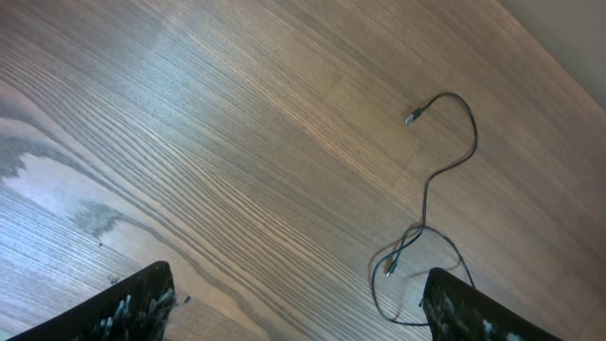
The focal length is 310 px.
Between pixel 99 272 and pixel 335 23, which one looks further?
pixel 335 23

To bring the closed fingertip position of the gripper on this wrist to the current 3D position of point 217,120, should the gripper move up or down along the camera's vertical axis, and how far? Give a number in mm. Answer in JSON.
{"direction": "up", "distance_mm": 102}

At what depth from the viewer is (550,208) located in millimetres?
545

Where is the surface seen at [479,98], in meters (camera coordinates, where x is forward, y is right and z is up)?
(0.507, 0.293, 0.122)

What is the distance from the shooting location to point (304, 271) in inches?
17.53

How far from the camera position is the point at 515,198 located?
1.730ft

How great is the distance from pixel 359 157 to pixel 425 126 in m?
0.123

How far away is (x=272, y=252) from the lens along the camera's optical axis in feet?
1.425

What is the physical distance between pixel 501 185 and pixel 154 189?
54.5cm

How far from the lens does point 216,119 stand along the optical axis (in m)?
0.414

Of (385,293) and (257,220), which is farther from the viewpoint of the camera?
(385,293)

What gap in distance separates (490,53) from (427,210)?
0.941ft

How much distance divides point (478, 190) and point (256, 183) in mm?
368

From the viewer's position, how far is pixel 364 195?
46.4 cm

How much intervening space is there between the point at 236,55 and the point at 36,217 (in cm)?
32.1

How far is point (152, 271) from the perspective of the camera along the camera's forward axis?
0.084 metres

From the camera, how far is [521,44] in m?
0.525

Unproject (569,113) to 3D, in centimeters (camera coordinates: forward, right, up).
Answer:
(55.1, 48.2, 10.6)

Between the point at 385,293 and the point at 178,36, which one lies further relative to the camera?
the point at 385,293

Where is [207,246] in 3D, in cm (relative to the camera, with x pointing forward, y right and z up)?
(41.5, -13.0, -10.2)

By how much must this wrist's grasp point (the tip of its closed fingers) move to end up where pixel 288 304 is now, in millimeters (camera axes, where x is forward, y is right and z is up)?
(346, -21, -158)

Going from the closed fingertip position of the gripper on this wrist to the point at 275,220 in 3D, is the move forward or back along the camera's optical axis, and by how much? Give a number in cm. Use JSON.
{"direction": "forward", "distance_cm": 33.9}

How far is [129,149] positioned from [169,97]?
0.275ft

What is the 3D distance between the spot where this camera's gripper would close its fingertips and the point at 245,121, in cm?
35.2

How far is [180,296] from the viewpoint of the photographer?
0.408 metres
